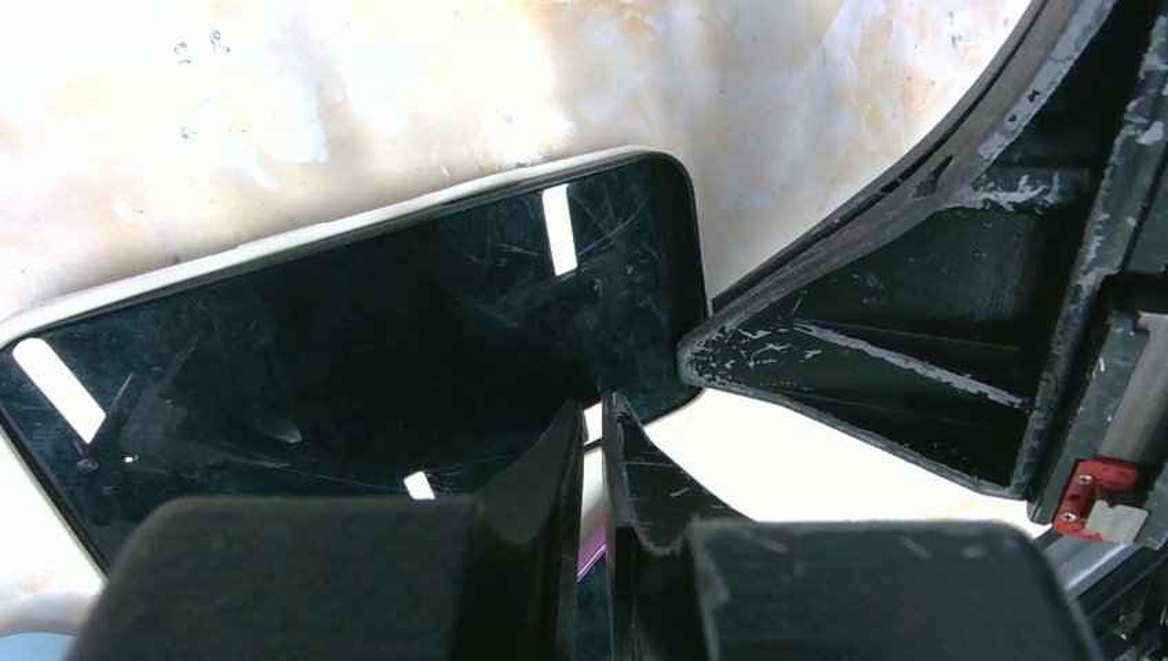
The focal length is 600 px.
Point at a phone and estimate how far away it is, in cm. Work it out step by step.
Pixel: (350, 358)
Opposite edges: (24, 459), (702, 274)
Apparent size = √((702 - 24)² + (459 - 274)²) = 703 px
True size ≈ 14.9 cm
Distance = focal length · true size / apparent size = 600 · 14.9 / 703 = 12.7 cm
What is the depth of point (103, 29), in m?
0.11
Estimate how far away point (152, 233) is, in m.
0.12
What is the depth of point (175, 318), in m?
0.11
